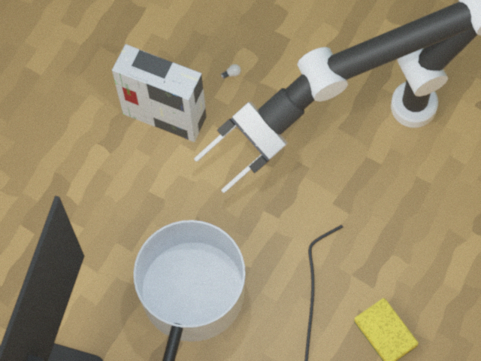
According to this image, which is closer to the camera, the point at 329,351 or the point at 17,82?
the point at 329,351

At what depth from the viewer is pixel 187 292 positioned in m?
2.585

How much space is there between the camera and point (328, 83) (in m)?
2.475

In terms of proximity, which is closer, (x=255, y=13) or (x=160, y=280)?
(x=160, y=280)

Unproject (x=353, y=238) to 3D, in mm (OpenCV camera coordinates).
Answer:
(214, 110, 2619)

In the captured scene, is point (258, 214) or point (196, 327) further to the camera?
point (258, 214)

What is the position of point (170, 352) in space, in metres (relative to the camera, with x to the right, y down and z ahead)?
(-0.122, 0.301, 2.423)

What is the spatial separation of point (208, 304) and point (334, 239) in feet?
0.886

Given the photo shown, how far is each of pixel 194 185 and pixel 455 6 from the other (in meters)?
0.615

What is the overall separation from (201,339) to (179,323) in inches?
2.03

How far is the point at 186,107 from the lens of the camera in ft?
8.357

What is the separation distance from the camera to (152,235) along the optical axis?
8.232 ft

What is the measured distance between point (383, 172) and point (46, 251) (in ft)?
2.471

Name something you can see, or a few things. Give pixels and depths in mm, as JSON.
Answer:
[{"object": "box", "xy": [160, 92], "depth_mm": 2532}]

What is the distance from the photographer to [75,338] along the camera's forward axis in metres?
2.563

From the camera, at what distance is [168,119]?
8.670ft

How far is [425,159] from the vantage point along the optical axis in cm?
267.3

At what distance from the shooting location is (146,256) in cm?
254.6
